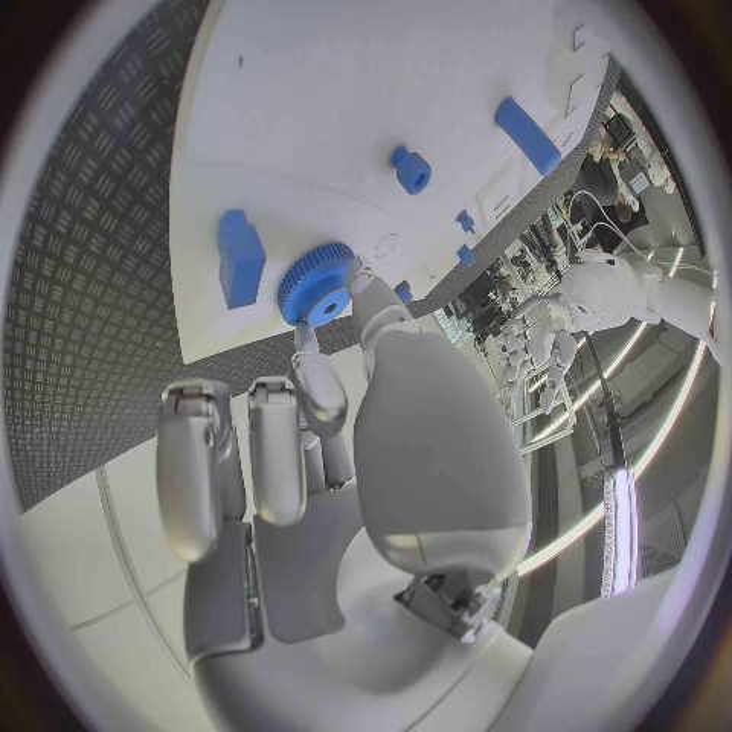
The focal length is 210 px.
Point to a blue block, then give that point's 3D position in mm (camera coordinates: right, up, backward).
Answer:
(240,256), at (-38, 28, -57)

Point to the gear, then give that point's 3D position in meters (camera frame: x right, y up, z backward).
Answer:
[316, 284], at (-0.025, 0.039, -0.118)

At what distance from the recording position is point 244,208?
0.207ft

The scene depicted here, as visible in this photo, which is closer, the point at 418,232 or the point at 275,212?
the point at 275,212

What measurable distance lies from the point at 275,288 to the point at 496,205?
0.252m

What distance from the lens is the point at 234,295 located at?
0.065 meters

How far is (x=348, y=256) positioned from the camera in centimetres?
12.1

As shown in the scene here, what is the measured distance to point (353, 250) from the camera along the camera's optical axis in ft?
0.449

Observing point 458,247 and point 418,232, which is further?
point 458,247

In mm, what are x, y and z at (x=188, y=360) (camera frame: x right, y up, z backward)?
(-119, 3, -115)

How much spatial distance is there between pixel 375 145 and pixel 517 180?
0.223m

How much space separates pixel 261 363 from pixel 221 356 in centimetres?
6.3

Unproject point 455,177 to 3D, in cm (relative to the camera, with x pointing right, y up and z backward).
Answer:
(7.3, 11.4, -12.1)

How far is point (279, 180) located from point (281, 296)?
0.202 ft

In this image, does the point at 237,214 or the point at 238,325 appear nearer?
the point at 237,214

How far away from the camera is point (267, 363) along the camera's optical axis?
219 mm

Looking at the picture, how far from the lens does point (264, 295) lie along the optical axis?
0.117 meters

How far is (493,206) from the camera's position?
18.3 centimetres

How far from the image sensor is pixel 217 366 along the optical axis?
0.154 meters
